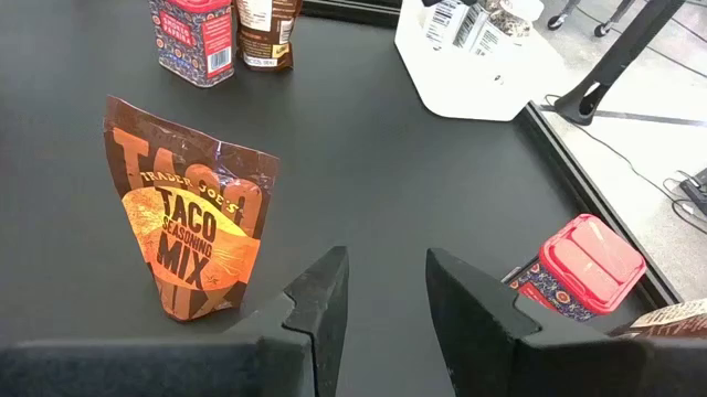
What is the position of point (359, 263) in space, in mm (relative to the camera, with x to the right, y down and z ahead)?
(3, 48, 268)

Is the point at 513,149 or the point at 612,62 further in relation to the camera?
the point at 612,62

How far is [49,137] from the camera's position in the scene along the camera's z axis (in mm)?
275

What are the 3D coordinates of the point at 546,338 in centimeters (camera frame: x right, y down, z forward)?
(3.0, 2.2, 5.7)

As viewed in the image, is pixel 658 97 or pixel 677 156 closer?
pixel 677 156

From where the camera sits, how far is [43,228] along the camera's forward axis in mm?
230

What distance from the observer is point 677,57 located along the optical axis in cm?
340.0

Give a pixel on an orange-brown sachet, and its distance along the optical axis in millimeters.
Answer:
(194, 238), 179 millimeters

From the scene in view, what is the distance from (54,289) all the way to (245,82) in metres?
0.247

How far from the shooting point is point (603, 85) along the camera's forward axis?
2.120m

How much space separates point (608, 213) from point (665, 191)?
218.7cm

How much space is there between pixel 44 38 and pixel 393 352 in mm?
430

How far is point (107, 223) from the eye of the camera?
0.796 ft

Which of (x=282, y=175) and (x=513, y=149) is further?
(x=513, y=149)

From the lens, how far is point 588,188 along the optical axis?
36.0cm

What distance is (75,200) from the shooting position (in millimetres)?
247

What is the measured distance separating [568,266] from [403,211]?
13.7 cm

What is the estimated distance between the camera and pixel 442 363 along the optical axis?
234mm
